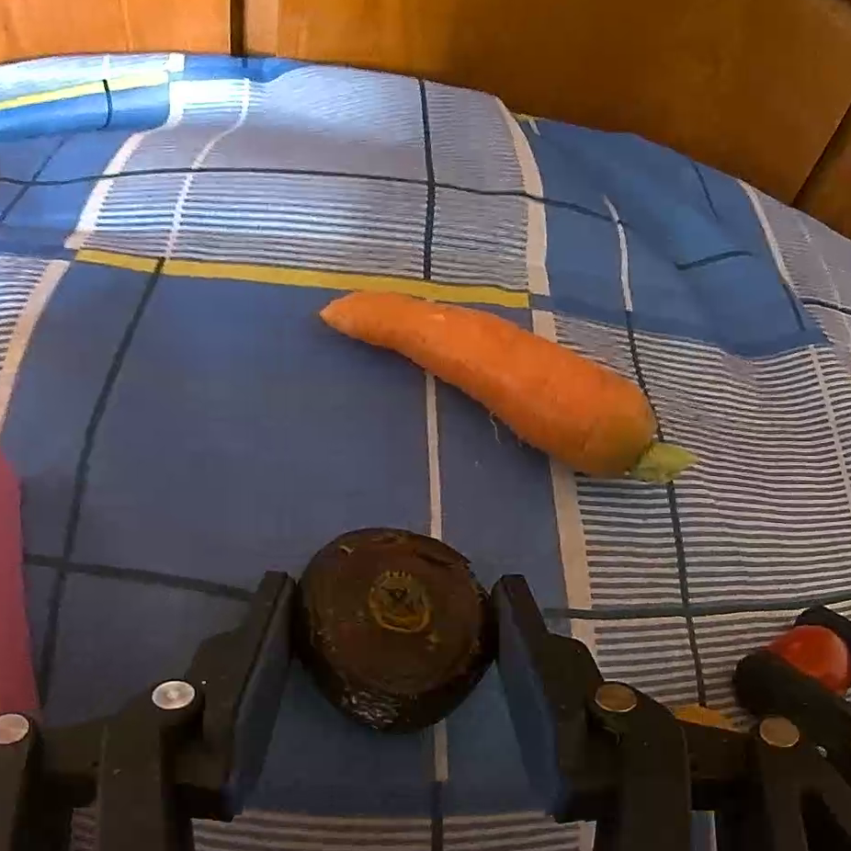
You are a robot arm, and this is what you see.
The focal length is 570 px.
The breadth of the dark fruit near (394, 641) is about 3.9 cm.
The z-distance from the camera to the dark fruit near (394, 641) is 10.2 cm.
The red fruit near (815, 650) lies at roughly 11.8 cm from the camera.
